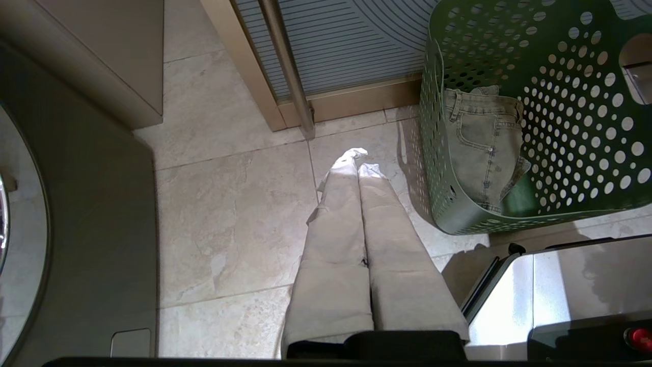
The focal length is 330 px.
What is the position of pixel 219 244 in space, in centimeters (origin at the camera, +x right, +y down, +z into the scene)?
(-24.5, 13.0, 76.3)

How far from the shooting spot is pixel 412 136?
0.81 m

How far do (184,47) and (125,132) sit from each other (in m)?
0.36

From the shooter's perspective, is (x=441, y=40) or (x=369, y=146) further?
(x=369, y=146)

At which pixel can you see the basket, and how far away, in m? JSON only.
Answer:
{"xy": [570, 128], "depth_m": 0.560}

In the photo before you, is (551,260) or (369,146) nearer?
(551,260)

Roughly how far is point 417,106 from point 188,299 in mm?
715

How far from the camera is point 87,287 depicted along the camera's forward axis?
1.638ft

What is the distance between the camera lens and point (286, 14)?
1.672 feet

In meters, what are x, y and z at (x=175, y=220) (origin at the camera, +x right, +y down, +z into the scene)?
(-0.357, 0.075, 0.783)

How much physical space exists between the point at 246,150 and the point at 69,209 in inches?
15.85

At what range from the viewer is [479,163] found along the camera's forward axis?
0.69 meters

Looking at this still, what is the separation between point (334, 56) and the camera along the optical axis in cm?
63.3

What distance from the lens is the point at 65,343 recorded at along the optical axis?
45.3 centimetres

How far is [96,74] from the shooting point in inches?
24.83

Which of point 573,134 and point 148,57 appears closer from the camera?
point 573,134

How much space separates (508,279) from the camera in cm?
45.2

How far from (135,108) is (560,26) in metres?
0.86
